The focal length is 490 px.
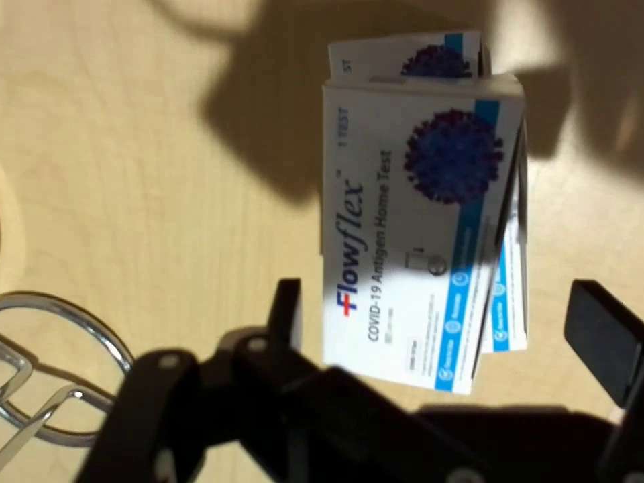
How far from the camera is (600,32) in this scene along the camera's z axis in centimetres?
22.0

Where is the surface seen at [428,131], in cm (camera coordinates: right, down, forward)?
(3.6, -3.7, 16.3)

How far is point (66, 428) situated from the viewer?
0.398 metres

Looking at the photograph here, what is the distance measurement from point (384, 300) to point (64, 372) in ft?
0.953

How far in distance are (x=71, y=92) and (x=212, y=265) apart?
0.125 meters

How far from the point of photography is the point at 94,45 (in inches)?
10.42

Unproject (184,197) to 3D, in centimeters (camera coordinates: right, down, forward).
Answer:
(-8.1, -2.6, 29.4)

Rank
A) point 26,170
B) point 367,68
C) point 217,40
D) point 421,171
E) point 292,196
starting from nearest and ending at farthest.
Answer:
point 421,171, point 367,68, point 217,40, point 292,196, point 26,170

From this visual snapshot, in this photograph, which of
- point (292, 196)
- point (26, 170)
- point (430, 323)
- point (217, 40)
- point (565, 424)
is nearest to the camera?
point (565, 424)

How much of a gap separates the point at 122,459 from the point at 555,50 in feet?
0.781

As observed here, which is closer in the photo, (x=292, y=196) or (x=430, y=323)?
(x=430, y=323)

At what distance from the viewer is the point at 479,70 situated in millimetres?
212

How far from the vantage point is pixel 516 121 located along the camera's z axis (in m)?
0.155

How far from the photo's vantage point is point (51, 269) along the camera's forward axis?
0.335 m

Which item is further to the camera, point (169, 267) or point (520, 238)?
point (169, 267)

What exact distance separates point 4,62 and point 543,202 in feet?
0.993

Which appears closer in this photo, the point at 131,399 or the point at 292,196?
the point at 131,399

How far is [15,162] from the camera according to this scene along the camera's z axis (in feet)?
0.996

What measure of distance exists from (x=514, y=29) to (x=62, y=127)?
24.8 cm

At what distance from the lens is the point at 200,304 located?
0.326m

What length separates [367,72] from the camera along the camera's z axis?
218mm

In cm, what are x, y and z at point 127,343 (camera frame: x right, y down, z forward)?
(-13.7, 7.2, 35.2)

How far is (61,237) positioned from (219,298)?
108 mm
